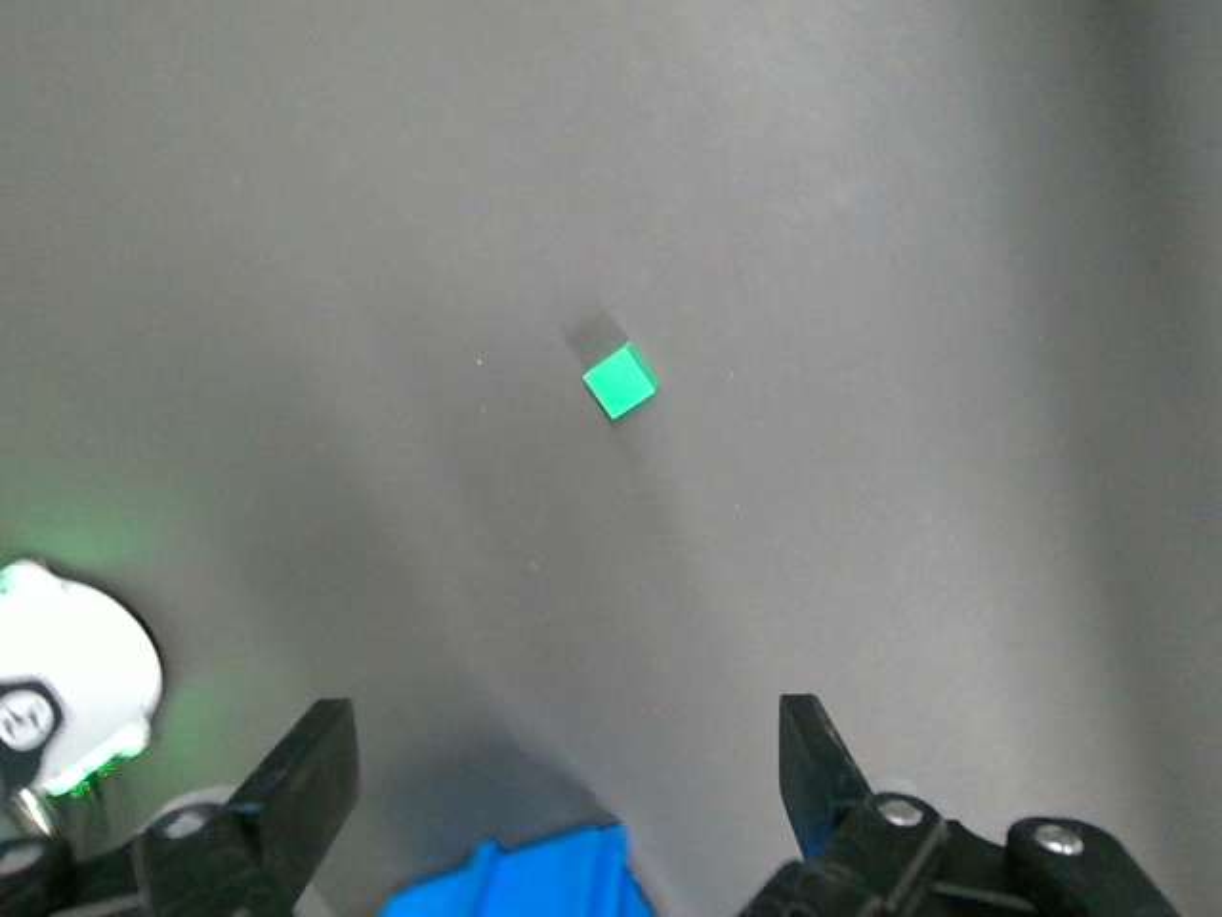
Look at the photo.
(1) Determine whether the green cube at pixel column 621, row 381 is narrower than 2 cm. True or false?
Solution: False
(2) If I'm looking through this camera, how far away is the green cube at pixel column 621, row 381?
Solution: ~50.9 cm
